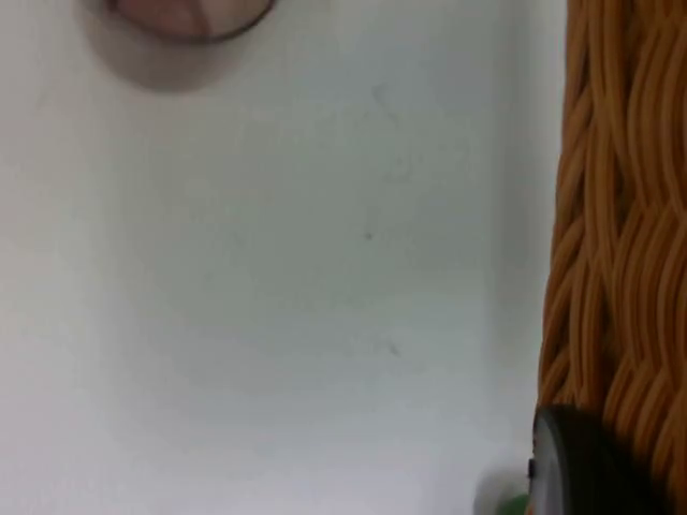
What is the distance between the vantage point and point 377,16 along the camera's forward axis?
0.324m

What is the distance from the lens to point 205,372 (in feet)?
0.978

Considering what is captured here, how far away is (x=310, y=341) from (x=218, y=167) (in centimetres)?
9.2

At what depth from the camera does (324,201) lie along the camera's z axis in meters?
0.317

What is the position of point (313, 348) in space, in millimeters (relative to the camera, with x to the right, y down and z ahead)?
(-16, 38, 316)

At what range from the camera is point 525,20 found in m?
0.355

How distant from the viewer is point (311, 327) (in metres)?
0.316

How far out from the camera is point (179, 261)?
29.3 cm

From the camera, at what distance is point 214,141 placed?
297mm

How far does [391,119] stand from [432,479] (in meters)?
0.184

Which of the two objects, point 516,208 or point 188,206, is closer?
point 188,206

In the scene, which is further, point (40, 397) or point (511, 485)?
point (40, 397)

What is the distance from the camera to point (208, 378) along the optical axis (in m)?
0.299

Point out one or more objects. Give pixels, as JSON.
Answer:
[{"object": "translucent purple cup", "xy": [189, 12]}, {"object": "woven basket wall", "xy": [612, 269]}]

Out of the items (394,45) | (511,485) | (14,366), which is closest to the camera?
(511,485)

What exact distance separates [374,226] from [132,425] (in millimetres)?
144

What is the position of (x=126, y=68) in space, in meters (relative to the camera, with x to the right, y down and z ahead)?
(-0.095, -0.086, 0.284)

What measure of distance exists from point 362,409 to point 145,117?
170 mm
